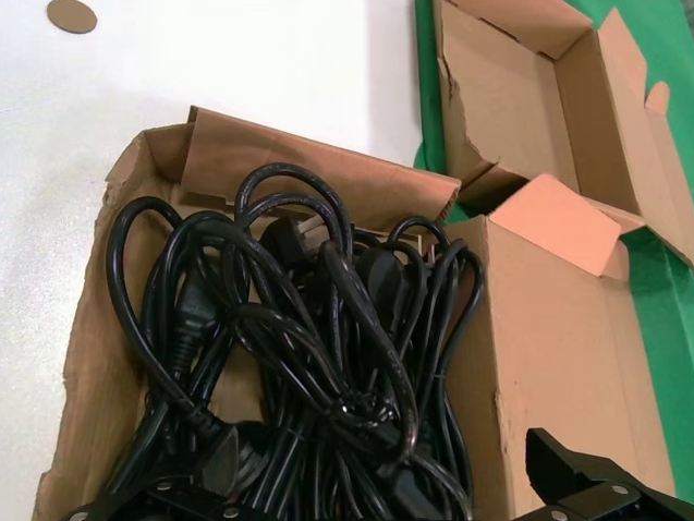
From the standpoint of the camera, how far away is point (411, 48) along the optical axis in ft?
1.291

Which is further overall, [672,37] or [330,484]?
[672,37]

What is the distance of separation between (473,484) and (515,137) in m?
0.314

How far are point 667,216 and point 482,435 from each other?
1.229 ft

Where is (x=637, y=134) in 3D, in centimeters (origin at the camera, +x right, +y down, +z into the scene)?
(32.7, -14.2, 47.4)

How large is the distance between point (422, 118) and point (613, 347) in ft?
0.856

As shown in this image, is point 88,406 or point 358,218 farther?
point 358,218

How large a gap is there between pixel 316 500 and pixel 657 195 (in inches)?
18.63

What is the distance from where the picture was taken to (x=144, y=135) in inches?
8.32

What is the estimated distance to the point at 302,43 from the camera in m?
0.340

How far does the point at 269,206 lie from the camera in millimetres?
215

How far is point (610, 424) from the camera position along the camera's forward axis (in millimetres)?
330

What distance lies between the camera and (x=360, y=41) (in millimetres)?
368

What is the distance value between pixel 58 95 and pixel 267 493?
0.247 meters

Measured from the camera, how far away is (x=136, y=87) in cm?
26.9

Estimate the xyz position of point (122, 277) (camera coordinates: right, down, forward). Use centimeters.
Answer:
(-9.8, 0.7, 18.6)

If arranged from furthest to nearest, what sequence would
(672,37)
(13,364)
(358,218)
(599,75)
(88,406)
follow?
(672,37), (599,75), (358,218), (13,364), (88,406)

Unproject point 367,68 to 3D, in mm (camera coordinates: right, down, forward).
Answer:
(18, -163, 362)

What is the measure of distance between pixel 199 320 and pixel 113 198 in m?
0.069

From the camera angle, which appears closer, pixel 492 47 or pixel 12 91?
pixel 12 91

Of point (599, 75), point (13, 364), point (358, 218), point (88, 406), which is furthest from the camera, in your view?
point (599, 75)

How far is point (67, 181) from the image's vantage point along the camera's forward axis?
9.22 inches

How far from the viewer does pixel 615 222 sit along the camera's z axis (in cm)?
36.0
